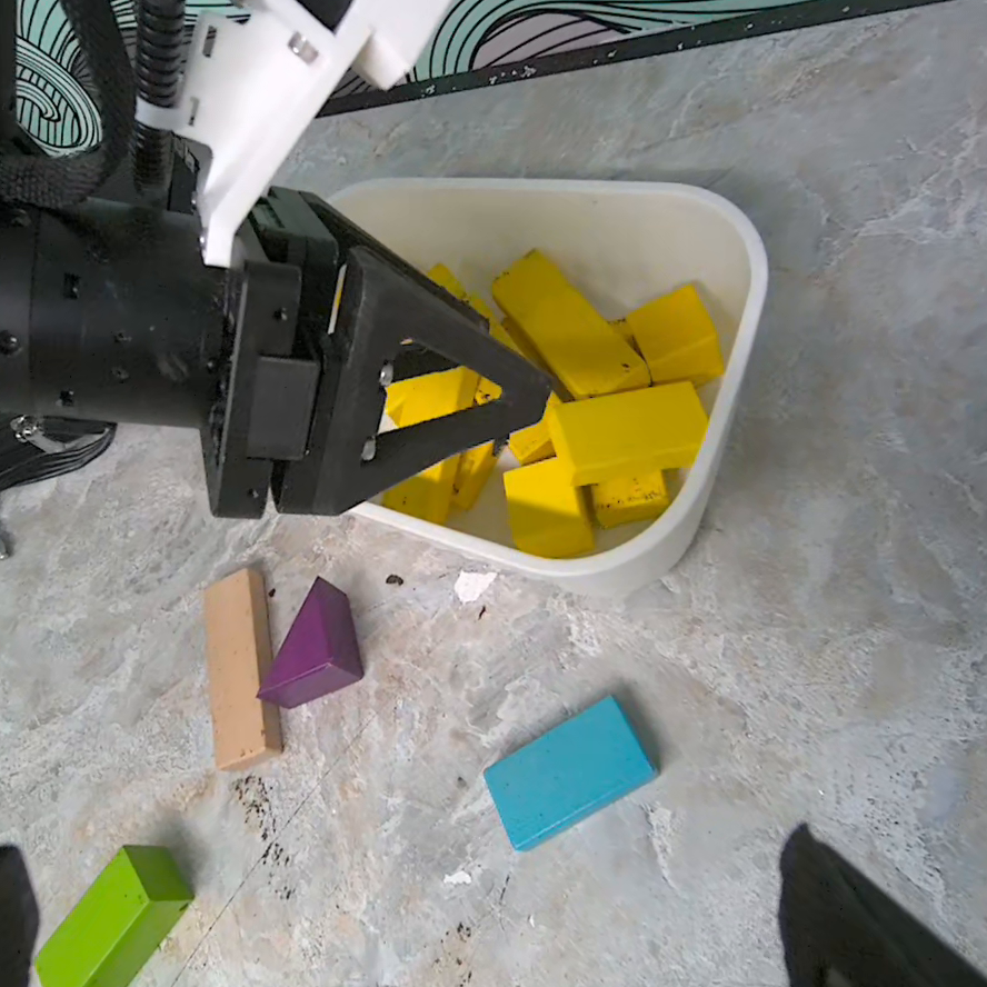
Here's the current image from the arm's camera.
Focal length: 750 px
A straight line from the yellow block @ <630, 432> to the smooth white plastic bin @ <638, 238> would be three inches long.
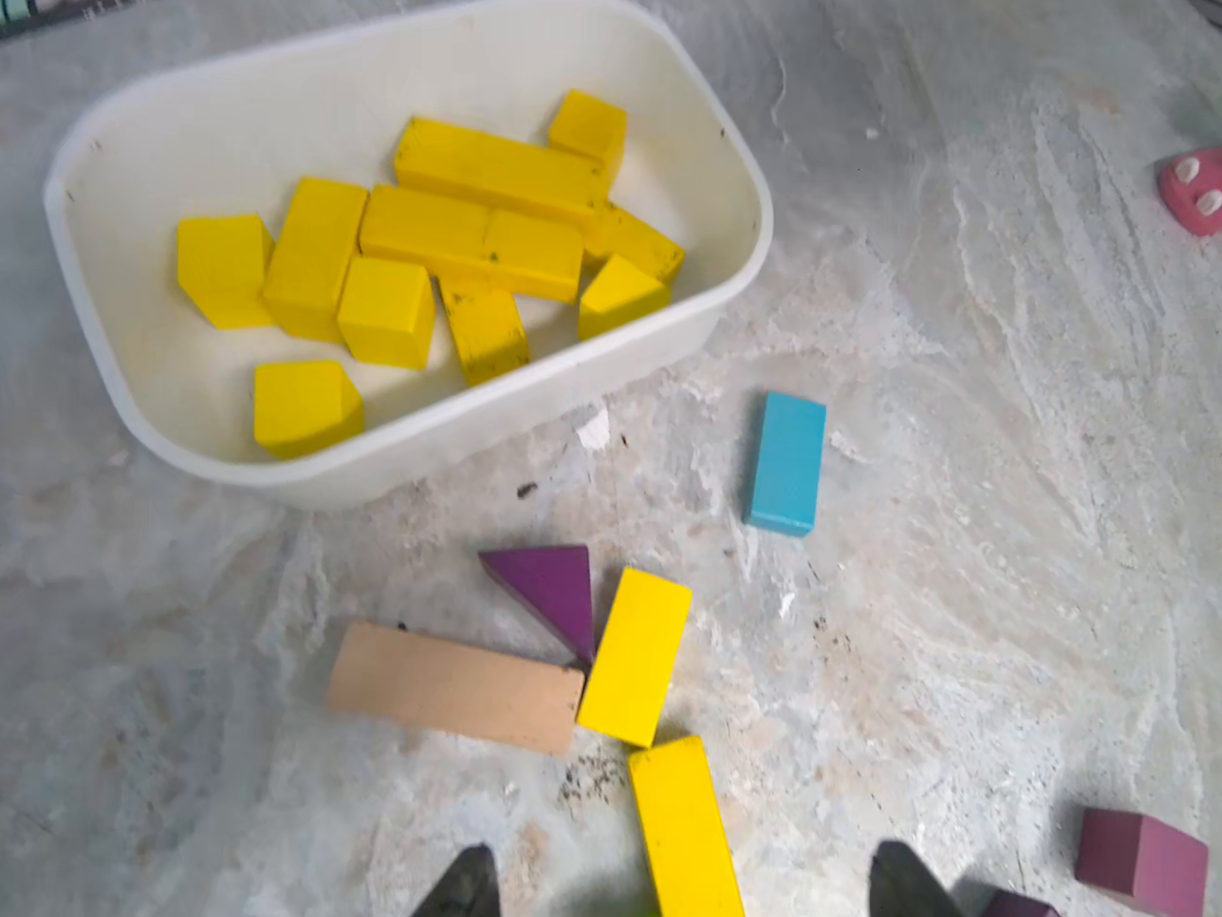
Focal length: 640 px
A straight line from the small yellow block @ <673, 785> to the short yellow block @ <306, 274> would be nine inches long.
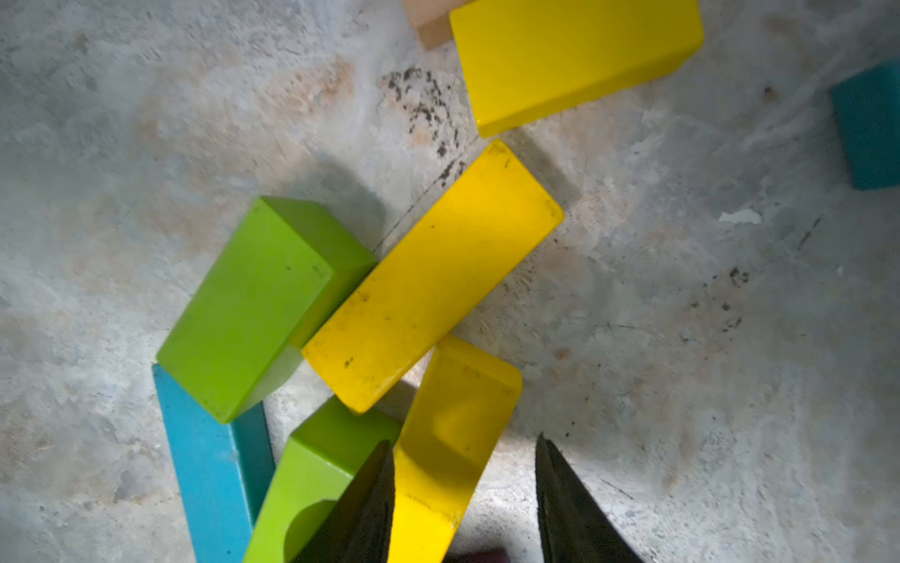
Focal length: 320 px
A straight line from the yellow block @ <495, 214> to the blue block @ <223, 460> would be five inches long.
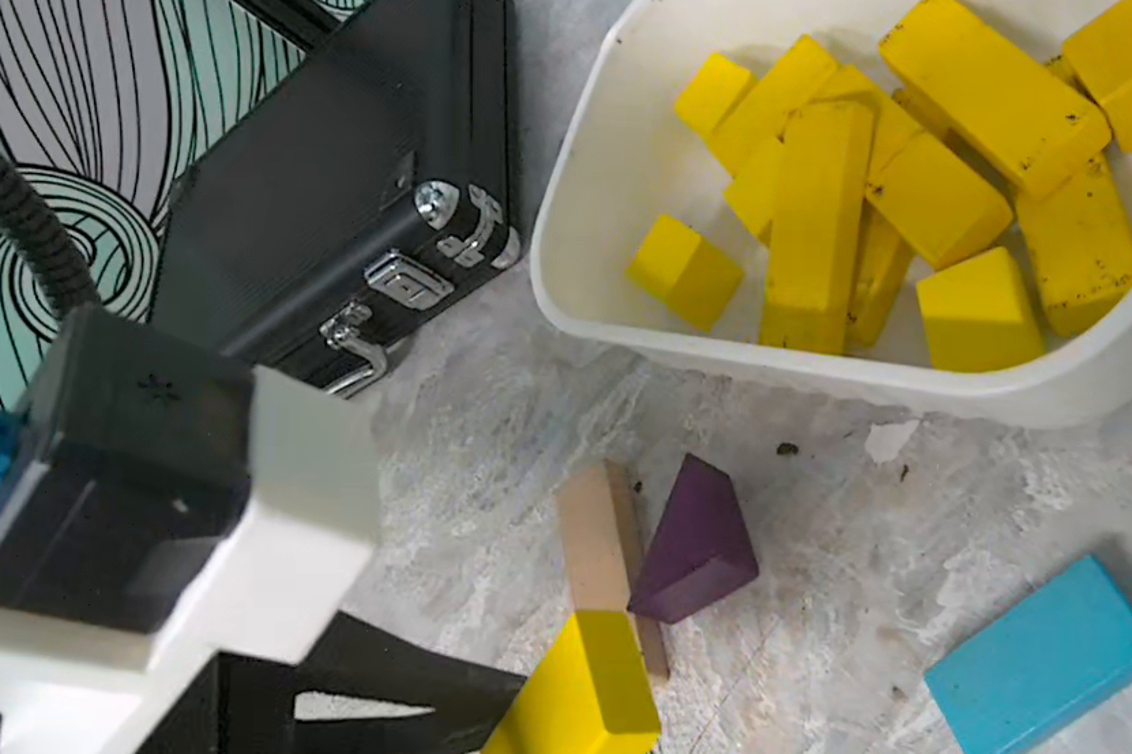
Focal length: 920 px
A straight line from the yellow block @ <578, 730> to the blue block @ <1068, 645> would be six inches long.
